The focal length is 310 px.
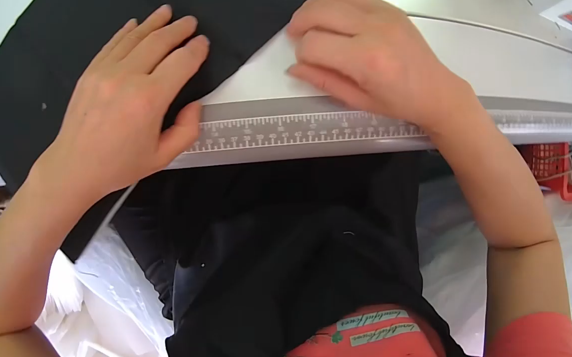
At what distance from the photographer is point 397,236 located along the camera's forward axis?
1.391 feet

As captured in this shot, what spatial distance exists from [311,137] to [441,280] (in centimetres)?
40.9

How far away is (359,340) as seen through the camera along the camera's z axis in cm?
22.3

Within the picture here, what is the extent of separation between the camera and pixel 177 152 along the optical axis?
202 millimetres

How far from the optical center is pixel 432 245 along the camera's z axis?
1.840ft

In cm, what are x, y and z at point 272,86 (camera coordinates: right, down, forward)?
(-1.0, -6.8, 22.1)

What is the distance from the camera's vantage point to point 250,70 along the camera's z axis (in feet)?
0.730

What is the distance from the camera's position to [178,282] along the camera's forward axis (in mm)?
419

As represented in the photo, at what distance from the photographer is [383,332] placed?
0.221 m

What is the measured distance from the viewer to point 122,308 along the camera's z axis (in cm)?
45.5

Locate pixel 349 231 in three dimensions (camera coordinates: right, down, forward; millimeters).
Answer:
(81, 67, 384)

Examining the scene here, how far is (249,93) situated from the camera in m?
0.221

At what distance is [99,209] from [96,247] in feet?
1.071

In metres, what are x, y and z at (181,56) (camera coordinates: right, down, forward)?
(-0.068, -0.081, 0.183)

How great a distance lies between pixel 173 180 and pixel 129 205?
4.86 inches

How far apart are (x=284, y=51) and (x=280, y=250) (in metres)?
0.199
